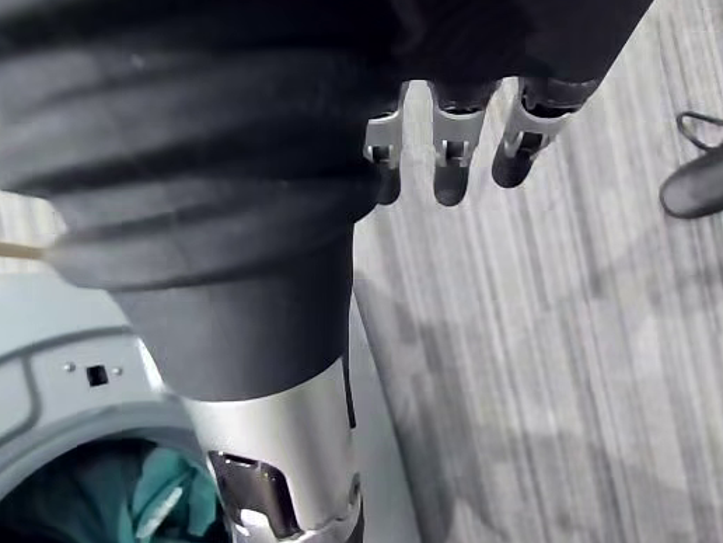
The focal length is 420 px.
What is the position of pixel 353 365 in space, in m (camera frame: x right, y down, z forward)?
(-0.011, 0.145, 0.644)

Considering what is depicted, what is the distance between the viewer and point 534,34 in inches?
3.17

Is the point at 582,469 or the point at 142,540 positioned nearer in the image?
the point at 142,540

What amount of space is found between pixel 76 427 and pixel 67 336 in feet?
0.232

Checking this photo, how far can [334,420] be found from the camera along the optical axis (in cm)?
6.9

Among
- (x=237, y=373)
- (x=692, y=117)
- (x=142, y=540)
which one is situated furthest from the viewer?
(x=692, y=117)

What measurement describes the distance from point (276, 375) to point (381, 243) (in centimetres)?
70.6

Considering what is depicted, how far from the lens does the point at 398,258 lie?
29.41 inches

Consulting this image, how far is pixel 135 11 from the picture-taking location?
4.3 centimetres

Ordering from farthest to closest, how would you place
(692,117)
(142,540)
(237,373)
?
(692,117) → (142,540) → (237,373)

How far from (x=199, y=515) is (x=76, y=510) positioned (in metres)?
0.116

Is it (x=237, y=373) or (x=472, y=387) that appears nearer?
(x=237, y=373)

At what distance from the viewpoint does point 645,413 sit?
21.92 inches

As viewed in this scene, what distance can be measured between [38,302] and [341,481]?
35.5cm

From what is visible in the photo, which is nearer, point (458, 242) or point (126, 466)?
point (126, 466)

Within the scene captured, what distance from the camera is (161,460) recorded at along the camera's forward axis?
0.410 metres

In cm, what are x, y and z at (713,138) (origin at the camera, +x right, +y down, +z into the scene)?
(44.1, -16.7, 51.7)

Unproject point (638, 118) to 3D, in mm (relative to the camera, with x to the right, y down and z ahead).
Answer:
(369, -204, 559)

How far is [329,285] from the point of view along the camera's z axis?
66 millimetres

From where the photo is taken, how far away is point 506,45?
82 mm

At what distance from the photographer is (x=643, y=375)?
1.829 ft

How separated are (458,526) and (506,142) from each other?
745 millimetres

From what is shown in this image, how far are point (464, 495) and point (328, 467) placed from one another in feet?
2.443
